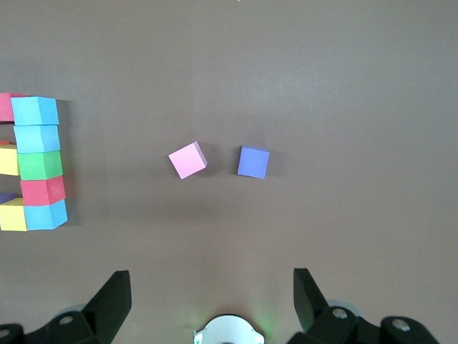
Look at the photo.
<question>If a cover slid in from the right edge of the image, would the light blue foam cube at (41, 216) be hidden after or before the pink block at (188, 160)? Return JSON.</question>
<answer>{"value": "after"}</answer>
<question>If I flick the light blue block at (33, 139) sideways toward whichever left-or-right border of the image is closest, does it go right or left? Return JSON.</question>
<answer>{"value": "left"}</answer>
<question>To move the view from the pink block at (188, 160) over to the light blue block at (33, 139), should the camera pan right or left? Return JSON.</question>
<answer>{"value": "left"}</answer>
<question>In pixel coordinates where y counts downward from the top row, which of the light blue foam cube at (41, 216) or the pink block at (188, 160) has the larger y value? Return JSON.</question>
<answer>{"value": "the light blue foam cube"}</answer>
